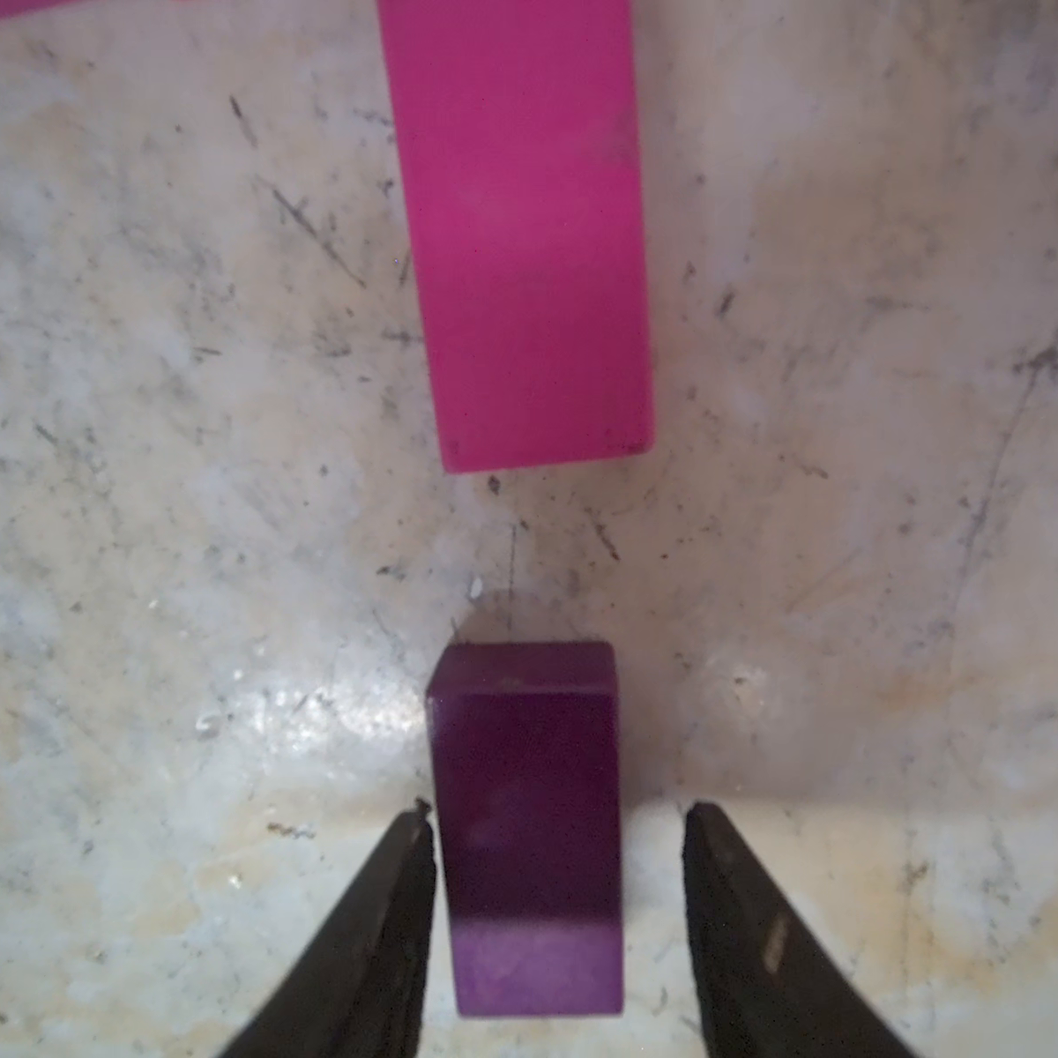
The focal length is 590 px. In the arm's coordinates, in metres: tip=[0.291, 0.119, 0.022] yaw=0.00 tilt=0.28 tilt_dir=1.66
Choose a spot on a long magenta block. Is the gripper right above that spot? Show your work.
Long magenta block: pixel (524, 229)
Where the gripper would land: (551, 861)
Offset right in the picture ≈ -0.004 m
Offset up in the picture ≈ 0.088 m
Picture right, in the arm's axes = (cos(yaw), sin(yaw)) = (cos(0.00), sin(0.00)) = (1.000, 0.000)
Picture up, in the arm's axes = (-sin(yaw), cos(yaw)) = (0.000, 1.000)
Move = offset right × picture right + offset up × picture up = -0.004 × (1.000, 0.000) + 0.088 × (0.000, 1.000) = (-0.004, 0.088) m
Goal = tip + move = (0.291, 0.119) + (-0.004, 0.088) = (0.287, 0.207) m
Length of the move = √((-0.004)² + 0.088²) = 0.088 m
Lined up (within 0.02 m)? 0.088 ≥ 0.02, so no
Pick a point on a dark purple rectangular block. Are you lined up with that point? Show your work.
Dark purple rectangular block: pixel (524, 778)
Where the gripper would land: (551, 861)
Offset right in the picture ≈ -0.004 m
Offset up in the picture ≈ 0.017 m
Picture right, in the arm's axes = (cos(yaw), sin(yaw)) = (cos(0.00), sin(0.00)) = (1.000, 0.000)
Picture up, in the arm's axes = (-sin(yaw), cos(yaw)) = (0.000, 1.000)
Move = offset right × picture right + offset up × picture up = -0.004 × (1.000, 0.000) + 0.017 × (0.000, 1.000) = (-0.004, 0.017) m
Goal = tip + move = (0.291, 0.119) + (-0.004, 0.017) = (0.287, 0.136) m
Length of the move = √((-0.004)² + 0.017²) = 0.017 m
Lined up (within 0.02 m)? 0.017 < 0.02, so yes
